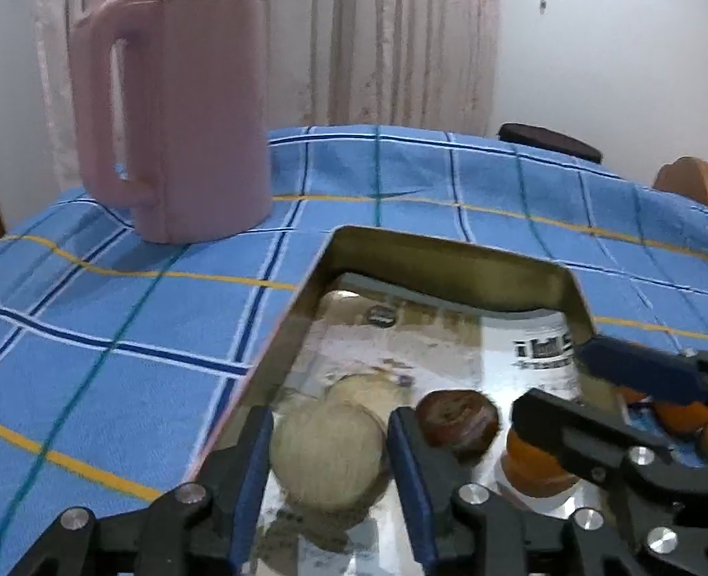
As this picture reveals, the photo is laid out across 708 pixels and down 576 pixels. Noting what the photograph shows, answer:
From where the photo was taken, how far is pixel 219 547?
61 mm

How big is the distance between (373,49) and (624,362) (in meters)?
1.413

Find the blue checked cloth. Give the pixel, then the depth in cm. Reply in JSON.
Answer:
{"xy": [80, 324], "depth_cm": 20.6}

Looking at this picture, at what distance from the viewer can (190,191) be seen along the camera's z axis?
0.942 ft

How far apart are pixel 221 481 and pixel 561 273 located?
213 mm

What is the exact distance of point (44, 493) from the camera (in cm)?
11.3

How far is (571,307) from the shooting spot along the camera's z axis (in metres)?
0.207

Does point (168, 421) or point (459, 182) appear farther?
point (459, 182)

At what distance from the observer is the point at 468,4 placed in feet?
5.566

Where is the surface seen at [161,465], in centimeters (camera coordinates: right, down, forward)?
(-8.0, 7.4, 14.0)

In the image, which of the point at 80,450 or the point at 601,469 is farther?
the point at 80,450

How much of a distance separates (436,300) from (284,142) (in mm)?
272

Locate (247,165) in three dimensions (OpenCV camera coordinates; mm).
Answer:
(-88, -104, 313)

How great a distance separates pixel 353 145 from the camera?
1.328 feet

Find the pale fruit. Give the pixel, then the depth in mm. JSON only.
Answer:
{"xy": [326, 461], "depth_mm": 98}

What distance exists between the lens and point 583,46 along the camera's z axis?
72.03 inches

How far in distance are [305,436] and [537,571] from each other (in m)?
0.069

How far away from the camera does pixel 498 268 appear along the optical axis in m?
0.228

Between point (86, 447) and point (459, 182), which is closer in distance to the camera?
point (86, 447)
